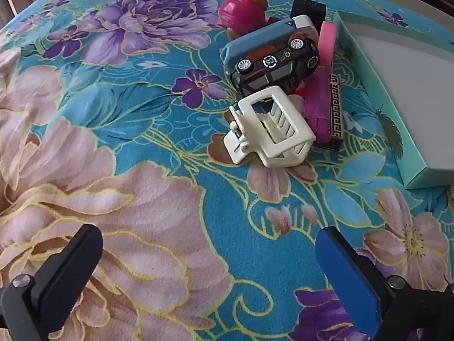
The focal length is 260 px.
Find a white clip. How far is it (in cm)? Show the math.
Pixel: (280, 136)
Edge pixels: (228, 152), (301, 116)
Size in the image = sqrt((301 - 228)^2 + (152 - 116)^2) = 81 px
Real size: about 5.4 cm
Depth = focal length * real size / size in the image = 260 * 5.4 / 81 = 17.3 cm
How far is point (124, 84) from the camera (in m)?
0.218
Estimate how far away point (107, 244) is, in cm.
14.0
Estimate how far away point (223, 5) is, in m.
0.189
